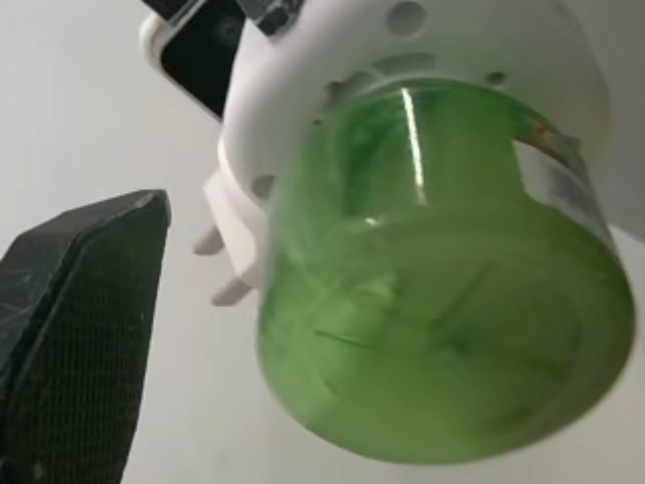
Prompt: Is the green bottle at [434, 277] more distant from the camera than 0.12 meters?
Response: no

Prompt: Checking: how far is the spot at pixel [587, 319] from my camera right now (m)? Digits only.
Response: 0.092

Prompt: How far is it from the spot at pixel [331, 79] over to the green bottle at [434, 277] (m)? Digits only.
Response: 0.038

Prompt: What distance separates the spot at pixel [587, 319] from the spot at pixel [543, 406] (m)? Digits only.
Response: 0.014

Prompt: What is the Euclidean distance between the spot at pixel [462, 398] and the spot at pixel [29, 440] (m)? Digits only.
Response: 0.054

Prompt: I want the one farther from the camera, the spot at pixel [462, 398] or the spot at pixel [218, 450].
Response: spot at pixel [218, 450]

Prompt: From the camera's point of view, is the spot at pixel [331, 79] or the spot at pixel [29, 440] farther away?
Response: spot at pixel [331, 79]

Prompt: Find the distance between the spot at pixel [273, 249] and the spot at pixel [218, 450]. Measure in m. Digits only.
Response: 0.267

